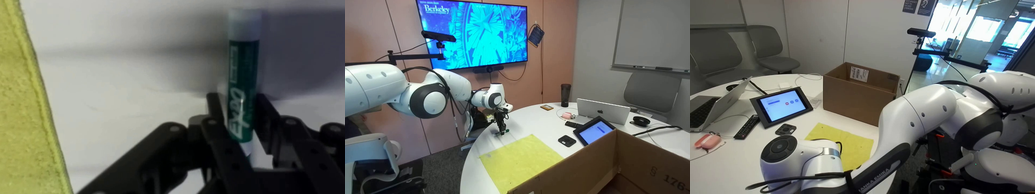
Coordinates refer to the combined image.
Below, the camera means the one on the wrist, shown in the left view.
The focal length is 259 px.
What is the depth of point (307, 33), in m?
0.161
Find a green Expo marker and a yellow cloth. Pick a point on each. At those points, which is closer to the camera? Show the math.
Green Expo marker: pixel (243, 66), depth: about 15.4 cm
Yellow cloth: pixel (1, 88), depth: about 17.5 cm
Compare the depths: 15.4 < 17.5
Answer: green Expo marker
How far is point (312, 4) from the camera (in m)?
0.154
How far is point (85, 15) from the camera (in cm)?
15.8
